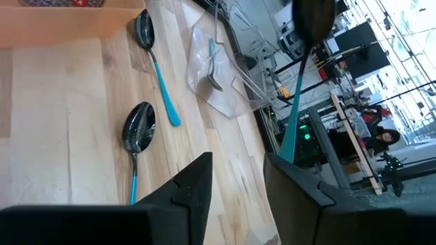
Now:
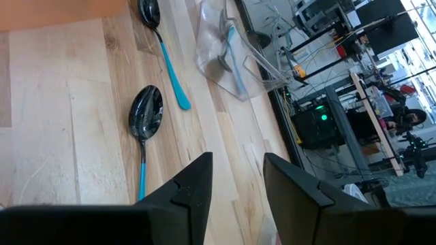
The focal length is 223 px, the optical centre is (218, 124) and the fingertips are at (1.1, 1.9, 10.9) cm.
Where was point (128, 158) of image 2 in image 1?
[120, 171]
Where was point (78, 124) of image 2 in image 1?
[74, 137]
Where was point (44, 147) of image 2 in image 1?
[40, 158]
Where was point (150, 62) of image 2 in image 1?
[144, 80]
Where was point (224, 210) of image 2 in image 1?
[211, 224]
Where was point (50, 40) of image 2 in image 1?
[51, 57]
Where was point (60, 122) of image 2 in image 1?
[57, 134]
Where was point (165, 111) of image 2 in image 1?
[157, 127]
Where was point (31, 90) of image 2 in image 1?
[31, 103]
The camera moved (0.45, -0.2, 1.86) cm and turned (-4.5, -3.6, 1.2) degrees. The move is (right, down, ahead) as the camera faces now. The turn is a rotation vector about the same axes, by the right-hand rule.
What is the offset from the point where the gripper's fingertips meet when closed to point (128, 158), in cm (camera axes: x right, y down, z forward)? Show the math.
Same point in image 1: (120, 171)
Lens distortion: small
Corrected for the turn = (120, 171) rotated by (4.5, 3.6, -1.2) degrees = (138, 154)
Disparity in x = 138 − 128 = 10 px
Pixels from centre = 138 − 218 = -80 px
Depth = (focal length × move right − pixels from centre × move ahead) ÷ disparity = (223 × 0.45 − (-80) × 1.86) ÷ 10 = (100.35 − (-148.8)) ÷ 10 = 249.15 ÷ 10 = 24.9 cm
Right of the camera = (x − centre x) × depth ÷ focal length = (128 − 218) × 24.9 ÷ 223 = -10.0 cm
Down from the camera = (y − centre y) × depth ÷ focal length = (158 − 124) × 24.9 ÷ 223 = 3.8 cm
From the fingertips = (right, down, depth) − fingertips = (-10.0, 3.8, 24.9) − (1.1, 1.9, 10.9) = (-11.1, 1.9, 14.0) cm
Would closing now pinch that exact spot? no
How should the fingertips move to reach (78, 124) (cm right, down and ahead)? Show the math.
Same point in image 1: (74, 137)
Lens distortion: small
Corrected for the turn = (74, 137) rotated by (4.5, 3.6, -1.2) degrees = (93, 122)
Disparity in x = 93 − 78 = 15 px
Pixels from centre = 93 − 218 = -125 px
Depth = (focal length × move right − pixels from centre × move ahead) ÷ disparity = (223 × 0.45 − (-125) × 1.86) ÷ 15 = (100.35 − (-232.5)) ÷ 15 = 332.85 ÷ 15 = 22.2 cm
Right of the camera ≈ -14.1 cm
Down from the camera ≈ 0.1 cm
From the fingertips = (right, down, depth) − fingertips = (-14.1, 0.1, 22.2) − (1.1, 1.9, 10.9) = (-15.2, -1.8, 11.3) cm
Would closing now pinch that exact spot? no
